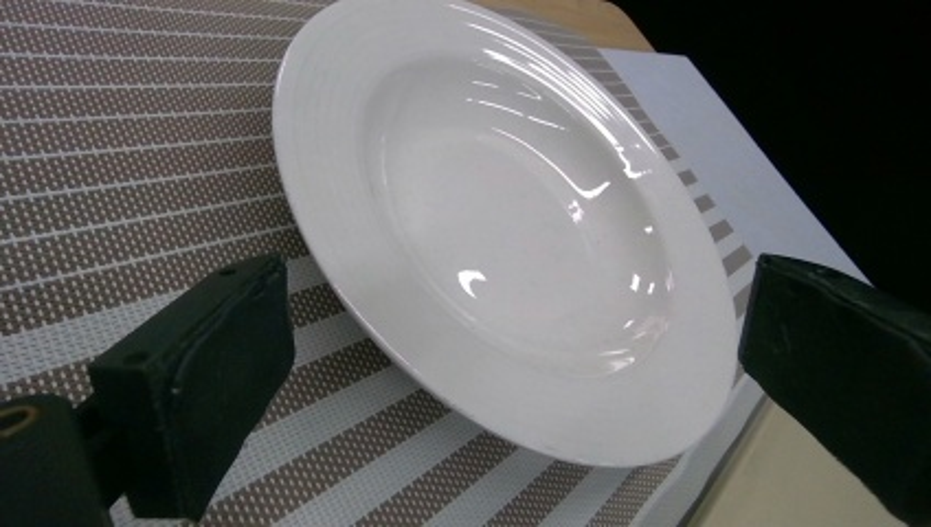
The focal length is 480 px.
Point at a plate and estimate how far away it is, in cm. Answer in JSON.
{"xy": [506, 236], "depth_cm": 20.8}
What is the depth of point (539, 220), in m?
0.224
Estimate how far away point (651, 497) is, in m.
0.186
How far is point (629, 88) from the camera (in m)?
0.386
